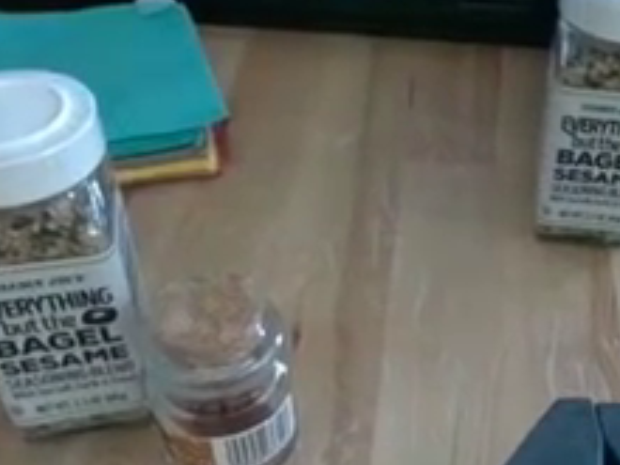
Operator: Is the surface at (131, 319) further away from the camera than the surface at (139, 263)? True or false?
Robot: false
Operator: Is the surface at (116, 246) further away from the camera than the surface at (438, 35)? True or false?
Robot: false
Operator: Is the surface at (494, 229) further away from the camera than the surface at (536, 362)? True or false?
Robot: true
Operator: Is distance camera to the surface at (255, 266) smaller than 20 cm? True or false?
Robot: false
Operator: Next, the distance between the surface at (139, 263) and the surface at (255, 266).
Robot: Estimated: 4.3 cm.
Operator: What is the distance between the surface at (131, 319) and the surface at (494, 229), measured point to point?
Robot: About 15.7 cm apart.
